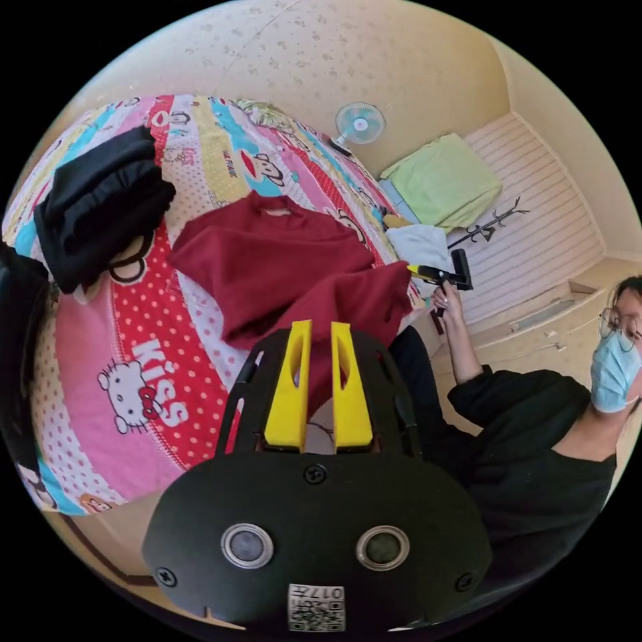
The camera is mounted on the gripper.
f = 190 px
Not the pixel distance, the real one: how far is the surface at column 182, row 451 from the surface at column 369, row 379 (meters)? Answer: 0.212
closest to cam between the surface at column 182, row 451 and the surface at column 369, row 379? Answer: surface at column 369, row 379
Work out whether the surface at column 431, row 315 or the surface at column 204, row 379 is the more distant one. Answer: surface at column 431, row 315
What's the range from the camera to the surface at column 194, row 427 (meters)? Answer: 0.158
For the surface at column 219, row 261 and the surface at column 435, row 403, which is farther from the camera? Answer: surface at column 435, row 403
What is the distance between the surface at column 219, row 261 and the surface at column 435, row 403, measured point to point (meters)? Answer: 0.589
